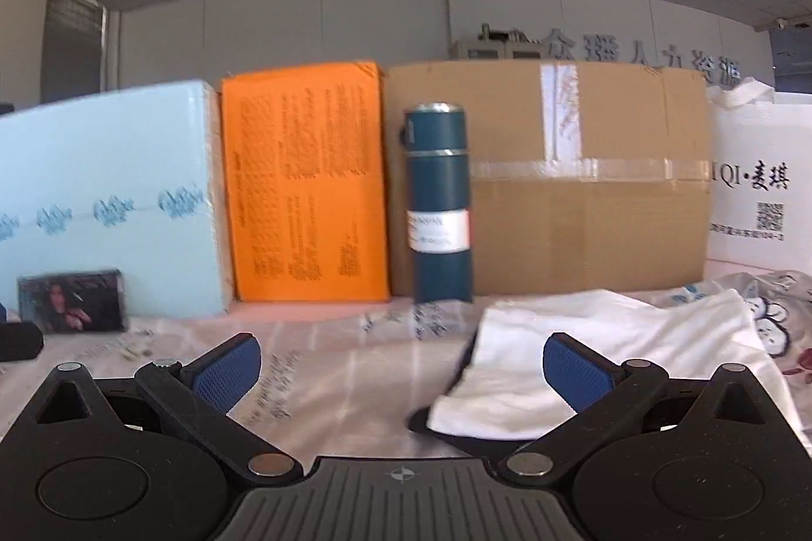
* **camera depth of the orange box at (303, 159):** 506 mm
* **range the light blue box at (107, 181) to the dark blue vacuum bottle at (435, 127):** 373 mm
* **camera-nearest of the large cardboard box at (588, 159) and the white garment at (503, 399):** the white garment
